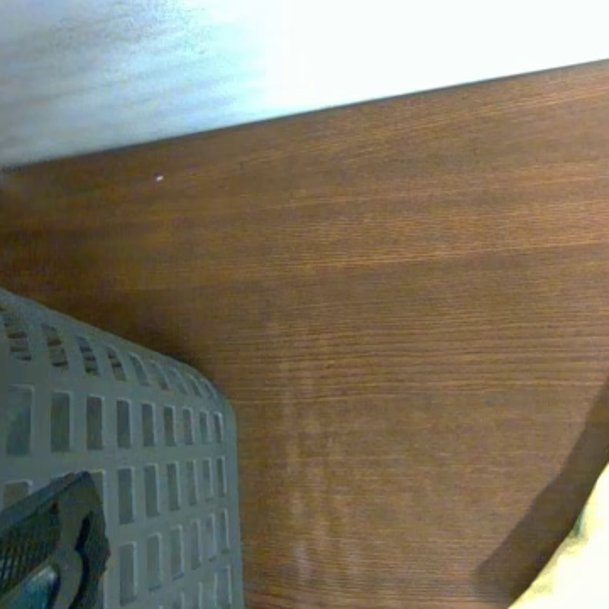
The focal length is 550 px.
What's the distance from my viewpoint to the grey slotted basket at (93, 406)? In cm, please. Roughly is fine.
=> 29
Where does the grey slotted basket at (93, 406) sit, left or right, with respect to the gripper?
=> left
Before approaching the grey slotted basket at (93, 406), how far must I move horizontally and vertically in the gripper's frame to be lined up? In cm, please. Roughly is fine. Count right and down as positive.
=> [-15, 10]
